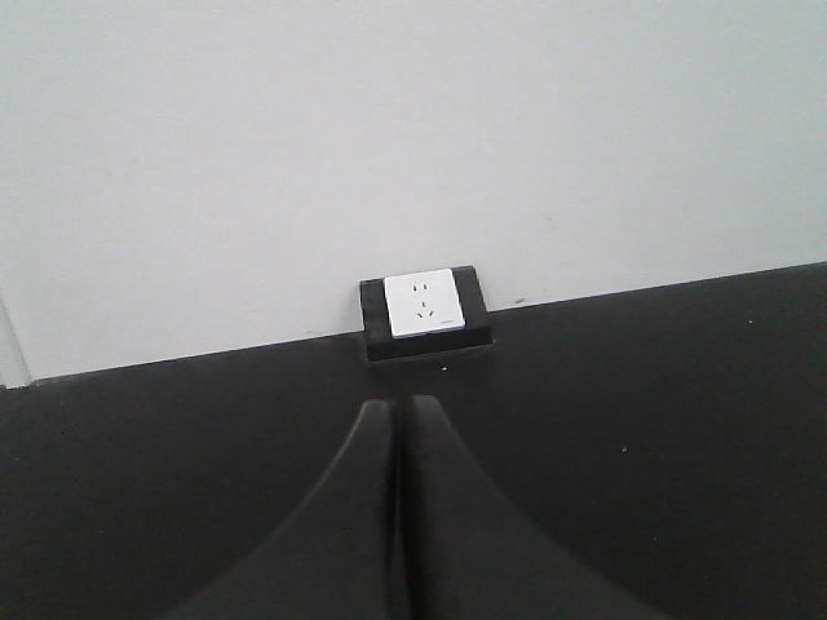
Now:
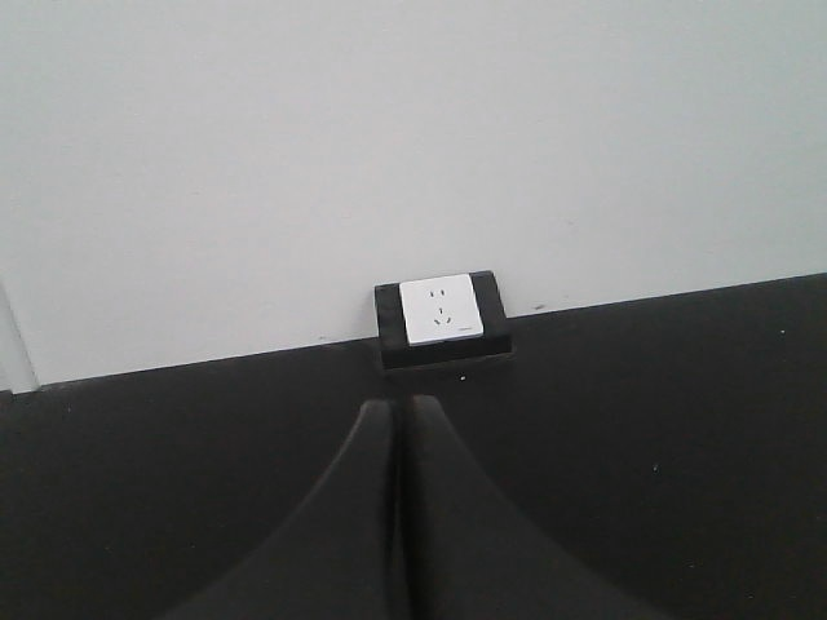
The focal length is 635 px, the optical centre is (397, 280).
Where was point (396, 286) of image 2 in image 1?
[380, 281]
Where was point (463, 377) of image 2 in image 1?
[444, 368]
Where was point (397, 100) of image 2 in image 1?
[379, 101]
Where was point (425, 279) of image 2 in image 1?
[409, 274]
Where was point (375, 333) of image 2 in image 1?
[361, 327]
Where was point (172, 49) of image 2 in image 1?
[160, 52]
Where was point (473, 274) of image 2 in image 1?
[455, 269]
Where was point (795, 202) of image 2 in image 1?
[763, 197]
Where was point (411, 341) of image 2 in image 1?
[395, 334]
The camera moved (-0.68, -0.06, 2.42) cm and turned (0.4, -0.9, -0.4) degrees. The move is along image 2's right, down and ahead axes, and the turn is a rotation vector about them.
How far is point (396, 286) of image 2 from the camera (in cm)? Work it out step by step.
Same point in image 1: (380, 281)
Lens distortion: small
Corrected for the turn = (380, 281) rotated by (-0.4, 0.9, 0.4) degrees = (390, 285)
Shift in x = 390 - 396 = -6 px, too small to triangulate
Depth by eye ≈ 76.1 cm
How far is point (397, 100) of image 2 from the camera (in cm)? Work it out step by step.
Same point in image 1: (379, 101)
Lens distortion: small
Corrected for the turn = (379, 101) rotated by (-0.4, 0.9, 0.4) degrees = (390, 106)
Shift in x = 390 - 397 = -7 px, too small to triangulate
Depth by eye ≈ 70.0 cm
